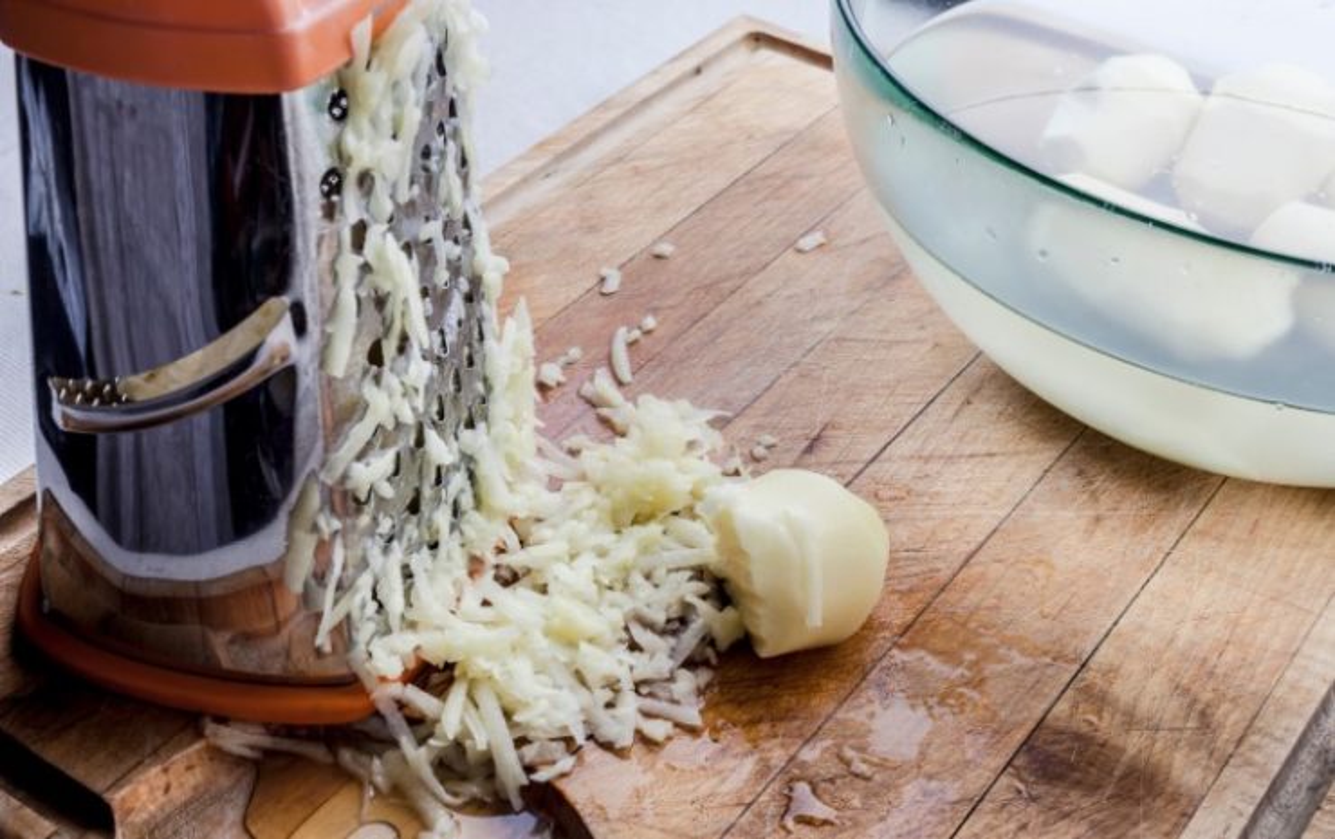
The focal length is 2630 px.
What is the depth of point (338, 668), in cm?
73.4
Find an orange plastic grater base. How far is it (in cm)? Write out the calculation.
Location: (183, 684)
Opposite edges: (20, 630), (370, 713)
Size in pixels = √((370 − 20)² + (713 − 630)²) = 360 px
Physical size ≈ 10.0 cm
Distance = focal length × physical size ÷ size in pixels = 2630 × 10.0 ÷ 360 = 73.1 cm
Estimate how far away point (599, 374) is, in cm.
84.2
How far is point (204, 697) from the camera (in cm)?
72.8
